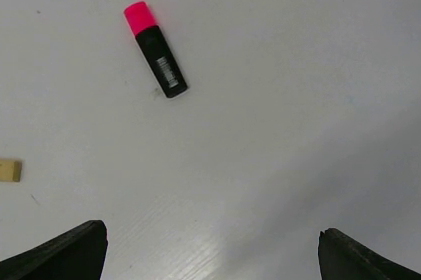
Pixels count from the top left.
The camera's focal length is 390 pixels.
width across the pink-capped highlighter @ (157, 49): 3 cm
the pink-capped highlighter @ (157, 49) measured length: 11 cm
